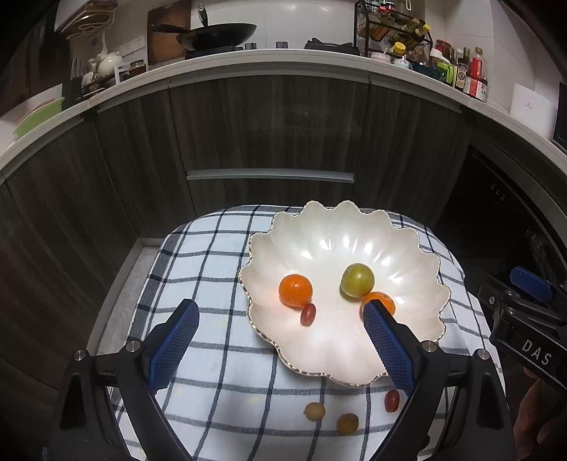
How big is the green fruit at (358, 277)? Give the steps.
True span ≈ 4.6 cm
Opposite edges: (351, 297), (364, 264)
Apparent span = √((364 - 351)² + (297 - 264)²) = 35 px
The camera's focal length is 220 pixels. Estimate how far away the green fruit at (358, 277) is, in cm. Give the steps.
Depth = focal length · true span / apparent span = 220 · 4.6 / 35 = 28.9 cm
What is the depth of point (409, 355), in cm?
6.3
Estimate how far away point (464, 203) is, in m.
0.544
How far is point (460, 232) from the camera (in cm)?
58.3
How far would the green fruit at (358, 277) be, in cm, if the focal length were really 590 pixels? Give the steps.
Depth = focal length · true span / apparent span = 590 · 4.6 / 35 = 77.5 cm
